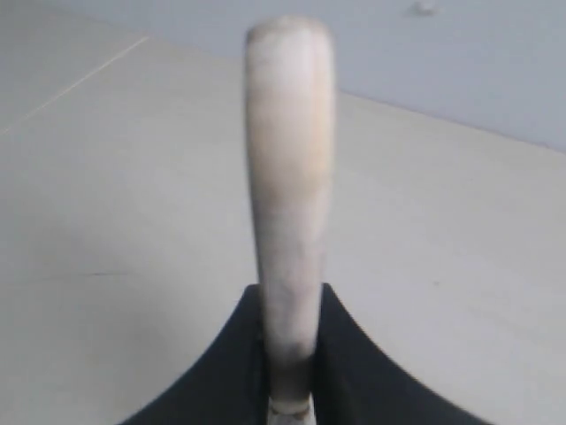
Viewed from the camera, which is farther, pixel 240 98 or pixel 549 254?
pixel 240 98

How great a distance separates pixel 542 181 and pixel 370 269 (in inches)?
7.58

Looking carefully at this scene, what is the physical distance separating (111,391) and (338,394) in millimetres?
351

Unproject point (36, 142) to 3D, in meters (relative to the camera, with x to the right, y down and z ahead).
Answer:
(-0.346, -0.073, 0.622)

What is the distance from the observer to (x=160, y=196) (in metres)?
0.51

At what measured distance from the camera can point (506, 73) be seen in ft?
1.37

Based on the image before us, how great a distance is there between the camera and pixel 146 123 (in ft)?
1.99

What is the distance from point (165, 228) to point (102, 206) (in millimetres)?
96

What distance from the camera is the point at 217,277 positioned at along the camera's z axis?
1.369 ft

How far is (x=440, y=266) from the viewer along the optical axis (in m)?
0.39

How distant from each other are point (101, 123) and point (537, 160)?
550 mm

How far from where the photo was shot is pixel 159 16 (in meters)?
0.72

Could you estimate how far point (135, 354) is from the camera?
379mm

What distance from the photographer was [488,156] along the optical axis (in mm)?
458

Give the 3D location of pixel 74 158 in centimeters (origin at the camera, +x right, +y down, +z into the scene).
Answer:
(-27.4, -4.7, 58.2)

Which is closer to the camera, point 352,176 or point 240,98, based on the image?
point 352,176

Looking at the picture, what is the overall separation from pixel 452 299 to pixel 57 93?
651 millimetres

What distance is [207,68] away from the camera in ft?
2.21

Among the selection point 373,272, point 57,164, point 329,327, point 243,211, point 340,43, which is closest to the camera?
point 329,327

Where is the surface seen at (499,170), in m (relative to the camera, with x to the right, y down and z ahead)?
(0.220, -0.024, 0.444)

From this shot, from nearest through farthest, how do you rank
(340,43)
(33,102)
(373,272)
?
(373,272) < (340,43) < (33,102)

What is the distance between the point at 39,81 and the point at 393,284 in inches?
26.54

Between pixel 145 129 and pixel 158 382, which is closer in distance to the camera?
pixel 158 382
